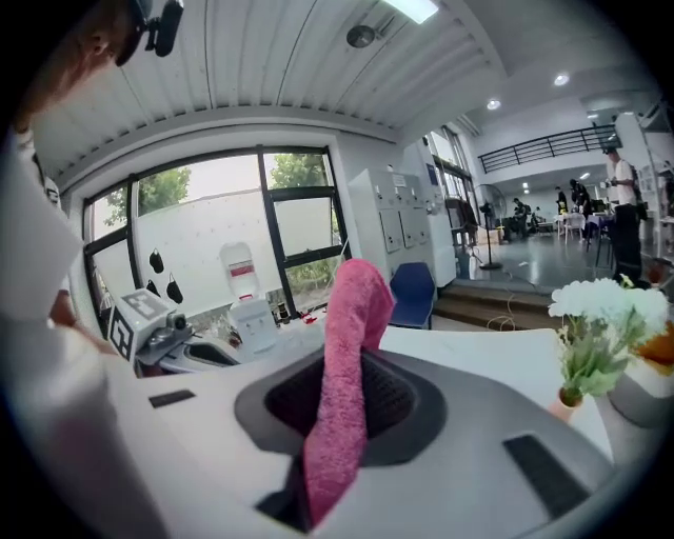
[request] Estimate, in the real 3D scene, the distance from point column 301, row 215 to point column 262, row 163. I need it in metres.
[reply] ~0.81 meters
[request] camera to point column 436, row 138 distance pls
I need it in metres.
[reply] ~3.52 meters
[request] Estimate how far from the lens point column 301, row 215 is. I need it in metres.
[reply] ~1.94 meters
[request] Need depth of point column 297, row 174 from the camera. I need it in metres.
[reply] ~1.90 meters
[request] Is point column 445, row 187 or point column 262, row 163 the nearer one?
[reply] point column 262, row 163
[request] Find the distance between point column 263, row 235 and the camera. I need it in metres.
[reply] ~1.73 meters
